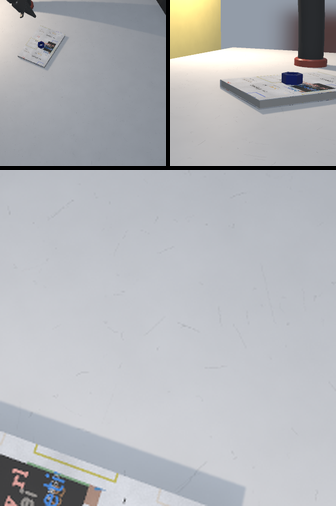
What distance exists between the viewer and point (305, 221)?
0.465 m

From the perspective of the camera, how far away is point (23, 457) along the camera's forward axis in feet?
1.154

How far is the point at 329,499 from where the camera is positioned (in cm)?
38.6

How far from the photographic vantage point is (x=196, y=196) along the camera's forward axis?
46.1 centimetres

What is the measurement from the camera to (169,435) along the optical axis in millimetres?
385
